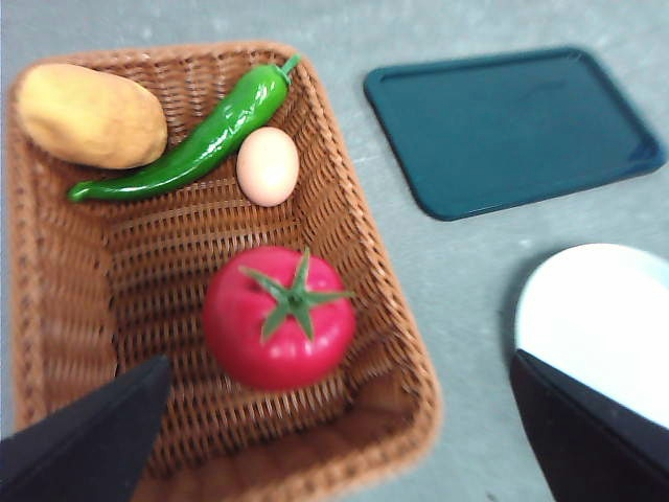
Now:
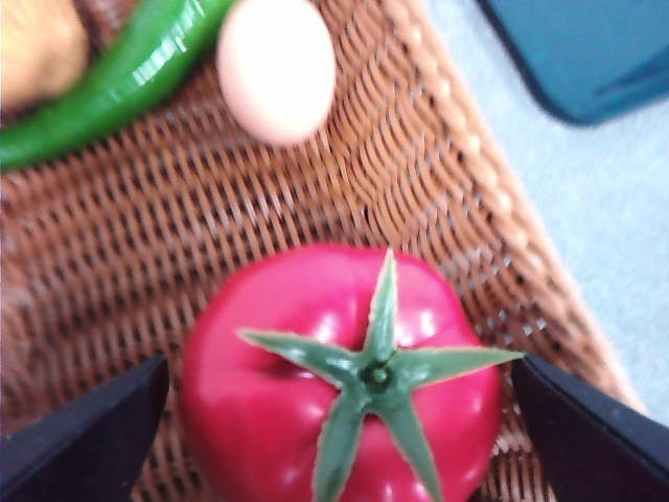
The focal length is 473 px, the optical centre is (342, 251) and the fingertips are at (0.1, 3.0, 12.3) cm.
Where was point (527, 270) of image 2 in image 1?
[377, 274]
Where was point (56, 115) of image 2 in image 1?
[146, 175]
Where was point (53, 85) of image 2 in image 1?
[148, 159]
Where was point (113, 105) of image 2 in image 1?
[176, 174]
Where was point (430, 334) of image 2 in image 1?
[322, 289]
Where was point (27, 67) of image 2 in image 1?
[143, 149]
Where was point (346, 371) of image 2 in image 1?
[282, 296]
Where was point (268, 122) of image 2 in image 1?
[259, 193]
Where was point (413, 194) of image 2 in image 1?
[332, 238]
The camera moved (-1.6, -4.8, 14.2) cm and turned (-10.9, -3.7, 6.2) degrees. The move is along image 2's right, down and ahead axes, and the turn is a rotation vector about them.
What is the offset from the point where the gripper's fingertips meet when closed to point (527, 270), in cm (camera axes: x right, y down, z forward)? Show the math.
In image 1: (377, 274)
Lens distortion: small
Corrected for the turn = (377, 274) rotated by (10.9, 3.7, -6.2) degrees = (406, 178)
Parallax in x = 406 − 527 = -121 px
Pixels from centre = 406 − 342 = 64 px
Depth = (focal length × move right − pixels from centre × move ahead) ÷ parallax = (473 × (-1.6) − 64 × 14.2) ÷ (-121) = (-756.8 − 908.8) ÷ (-121) = -1665.6 ÷ (-121) = 13.8 cm
Right of the camera = (x − centre x) × depth ÷ focal length = (527 − 342) × 13.8 ÷ 473 = 5.4 cm
Down from the camera = (y − centre y) × depth ÷ focal length = (270 − 251) × 13.8 ÷ 473 = 0.6 cm
Offset = (right, down, depth) − fingertips = (5.4, 0.6, 13.8) − (0.1, 3.0, 12.3) = (5.3, -2.4, 1.5) cm
Would the fingertips close on that exact spot? no
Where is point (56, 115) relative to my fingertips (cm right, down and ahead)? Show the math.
In image 1: (146, 175)
Lens distortion: small
Corrected for the turn = (146, 175) rotated by (10.9, 3.7, -6.2) degrees = (161, 103)
Parallax in x = 161 − 56 = 105 px
Pixels from centre = 161 − 342 = -181 px
Depth = (focal length × move right − pixels from centre × move ahead) ÷ parallax = (473 × (-1.6) − (-181) × 14.2) ÷ 105 = (-756.8 − (-2570.2)) ÷ 105 = 1813.4 ÷ 105 = 17.3 cm
Right of the camera = (x − centre x) × depth ÷ focal length = (56 − 342) × 17.3 ÷ 473 = -10.5 cm
Down from the camera = (y − centre y) × depth ÷ focal length = (115 − 251) × 17.3 ÷ 473 = -5.0 cm
Offset = (right, down, depth) − fingertips = (-10.5, -5.0, 17.3) − (0.1, 3.0, 12.3) = (-10.6, -8.0, 5.0) cm
Would the fingertips close on that exact spot? no
